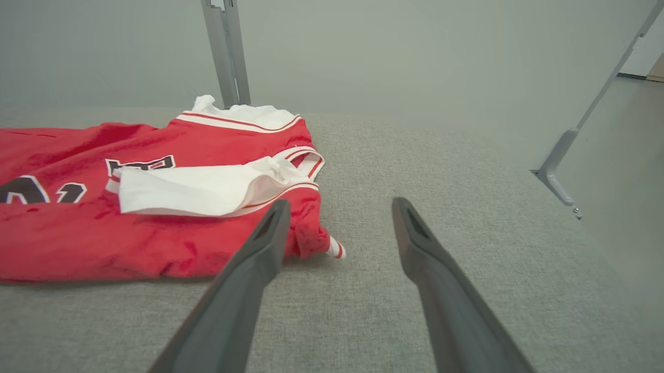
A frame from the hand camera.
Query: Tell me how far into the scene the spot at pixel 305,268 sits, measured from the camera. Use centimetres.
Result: 18.3
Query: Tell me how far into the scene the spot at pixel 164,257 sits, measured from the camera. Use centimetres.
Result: 15.8
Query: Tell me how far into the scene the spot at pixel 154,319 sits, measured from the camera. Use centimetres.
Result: 15.1
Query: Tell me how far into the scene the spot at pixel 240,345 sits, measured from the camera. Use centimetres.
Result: 6.4
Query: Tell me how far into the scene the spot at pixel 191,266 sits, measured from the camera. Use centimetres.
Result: 16.1
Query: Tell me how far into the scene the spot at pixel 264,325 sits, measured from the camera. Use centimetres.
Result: 15.4
